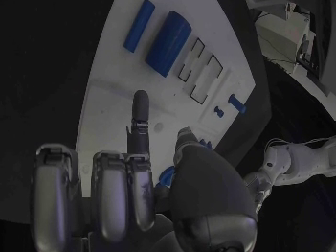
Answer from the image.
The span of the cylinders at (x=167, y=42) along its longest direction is 6 centimetres.
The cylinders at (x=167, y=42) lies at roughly 13 centimetres from the camera.
